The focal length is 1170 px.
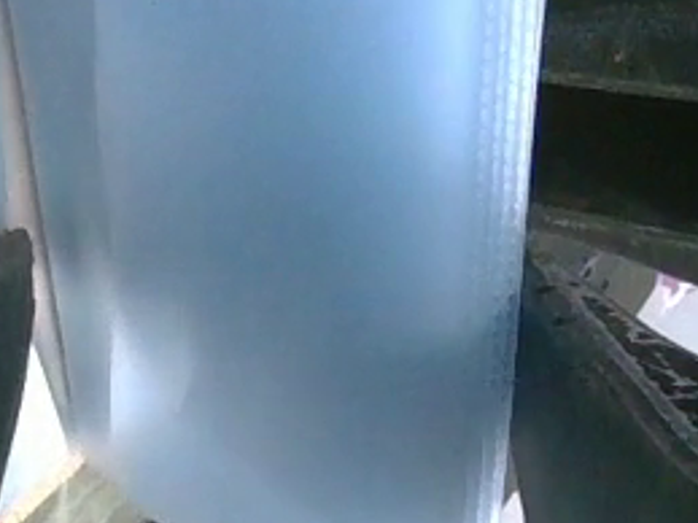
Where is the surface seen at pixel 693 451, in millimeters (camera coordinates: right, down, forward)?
(24, 13, 84)

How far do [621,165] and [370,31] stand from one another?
0.222 feet

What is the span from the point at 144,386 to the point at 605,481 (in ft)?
0.223

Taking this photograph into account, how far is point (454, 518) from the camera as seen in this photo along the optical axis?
12.9cm

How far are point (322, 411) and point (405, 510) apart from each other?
1.4 cm

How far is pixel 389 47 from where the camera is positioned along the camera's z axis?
0.346 ft

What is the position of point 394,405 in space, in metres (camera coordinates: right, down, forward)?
(0.005, 0.015, 0.125)

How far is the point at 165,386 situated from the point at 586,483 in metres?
0.059

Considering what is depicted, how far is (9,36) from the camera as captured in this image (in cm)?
13.2

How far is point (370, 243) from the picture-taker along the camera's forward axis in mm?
118

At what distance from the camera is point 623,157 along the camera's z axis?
0.535 feet

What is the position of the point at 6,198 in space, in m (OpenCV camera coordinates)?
(-0.041, -0.008, 0.139)

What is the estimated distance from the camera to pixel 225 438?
0.468 feet

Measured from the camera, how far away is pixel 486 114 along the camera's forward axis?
0.105m

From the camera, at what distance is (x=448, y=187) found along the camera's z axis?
110mm

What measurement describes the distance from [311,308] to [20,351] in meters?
0.042

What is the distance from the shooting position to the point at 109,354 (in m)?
0.149
